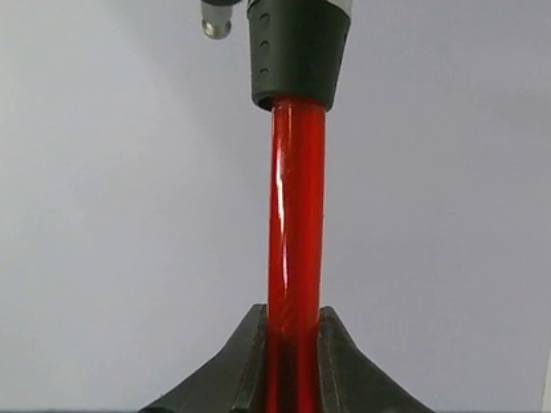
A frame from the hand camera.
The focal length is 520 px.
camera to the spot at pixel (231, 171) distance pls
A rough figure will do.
63 centimeters

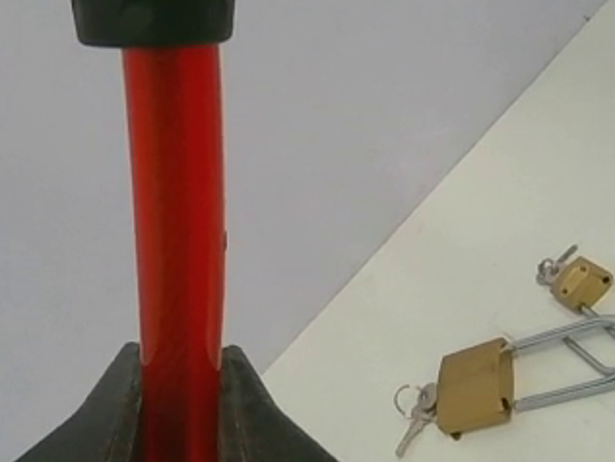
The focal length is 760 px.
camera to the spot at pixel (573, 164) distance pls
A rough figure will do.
58 centimeters

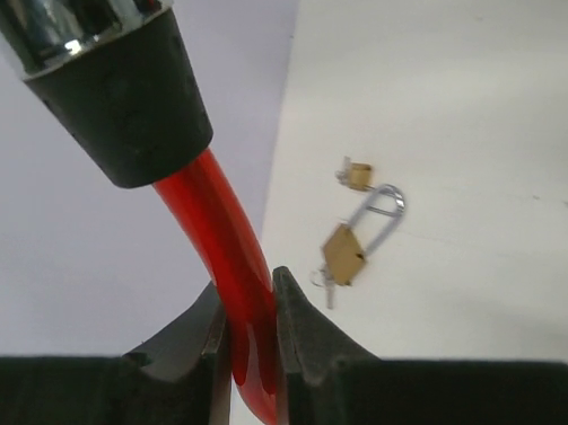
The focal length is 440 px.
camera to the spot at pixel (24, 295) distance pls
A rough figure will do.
52 centimeters

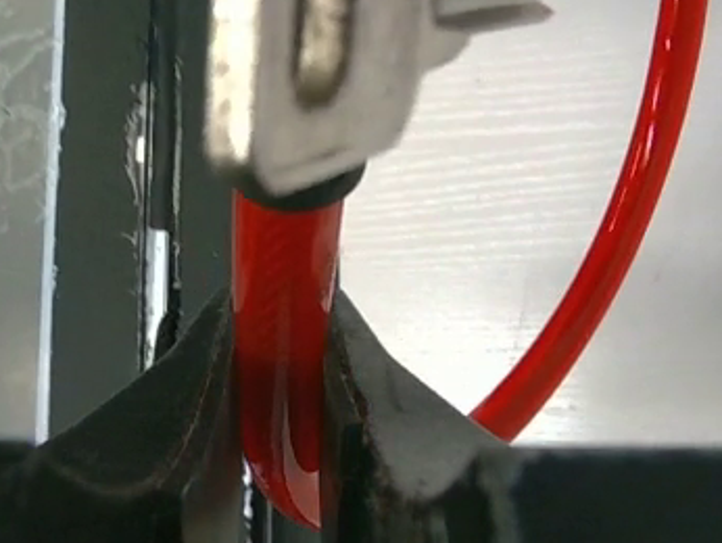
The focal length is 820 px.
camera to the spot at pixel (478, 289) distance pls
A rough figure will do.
35 centimeters

